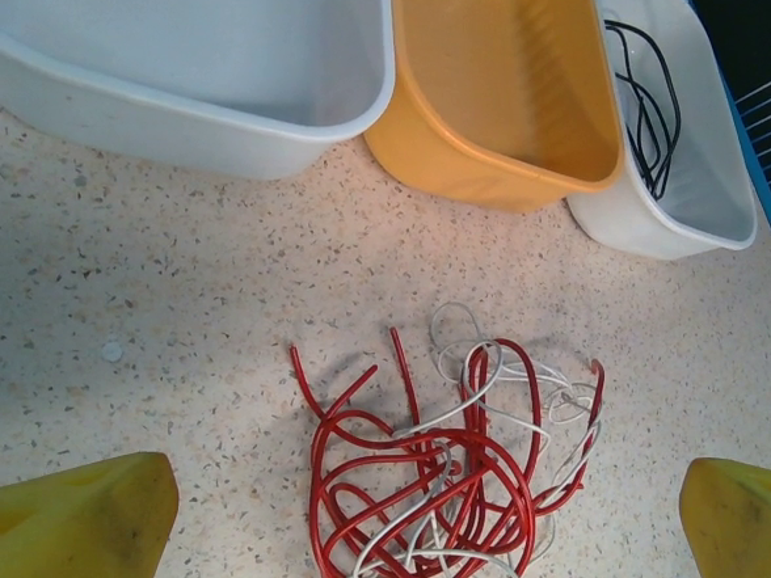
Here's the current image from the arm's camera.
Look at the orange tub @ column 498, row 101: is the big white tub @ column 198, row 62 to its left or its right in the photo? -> Left
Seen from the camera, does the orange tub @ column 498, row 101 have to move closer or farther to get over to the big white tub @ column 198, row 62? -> Closer
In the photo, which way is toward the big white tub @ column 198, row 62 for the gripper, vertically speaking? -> Up
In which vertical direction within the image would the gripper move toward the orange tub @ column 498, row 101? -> Up
